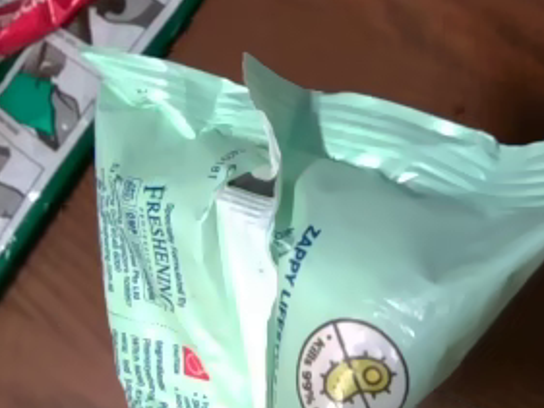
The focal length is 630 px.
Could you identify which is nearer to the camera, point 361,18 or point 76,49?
point 361,18

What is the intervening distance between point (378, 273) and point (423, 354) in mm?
11

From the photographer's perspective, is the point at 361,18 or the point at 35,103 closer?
the point at 361,18

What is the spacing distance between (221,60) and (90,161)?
0.08 m

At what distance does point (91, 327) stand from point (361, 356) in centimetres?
21.9

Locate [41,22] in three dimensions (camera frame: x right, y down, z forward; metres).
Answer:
(-0.106, -0.084, 0.300)

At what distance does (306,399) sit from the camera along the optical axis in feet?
0.24

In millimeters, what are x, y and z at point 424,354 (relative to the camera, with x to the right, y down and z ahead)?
(18, 18, 72)

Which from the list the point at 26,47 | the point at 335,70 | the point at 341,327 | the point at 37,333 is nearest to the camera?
the point at 341,327

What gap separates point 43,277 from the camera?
0.941ft

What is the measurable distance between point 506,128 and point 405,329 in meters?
0.18

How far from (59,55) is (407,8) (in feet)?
0.52

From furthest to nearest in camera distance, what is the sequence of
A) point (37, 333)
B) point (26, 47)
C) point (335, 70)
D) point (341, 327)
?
point (26, 47)
point (37, 333)
point (335, 70)
point (341, 327)

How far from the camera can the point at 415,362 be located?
0.07 metres

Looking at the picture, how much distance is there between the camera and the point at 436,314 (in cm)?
7.3

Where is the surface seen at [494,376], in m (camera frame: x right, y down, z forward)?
(0.076, 0.059, 0.208)

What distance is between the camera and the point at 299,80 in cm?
26.5

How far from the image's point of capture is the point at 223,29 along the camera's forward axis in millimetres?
285

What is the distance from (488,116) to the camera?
23.2cm

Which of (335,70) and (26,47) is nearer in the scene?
(335,70)

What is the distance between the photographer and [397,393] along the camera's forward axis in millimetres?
72

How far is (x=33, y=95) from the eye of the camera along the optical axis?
29.5cm

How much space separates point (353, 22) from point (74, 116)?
12.8 centimetres
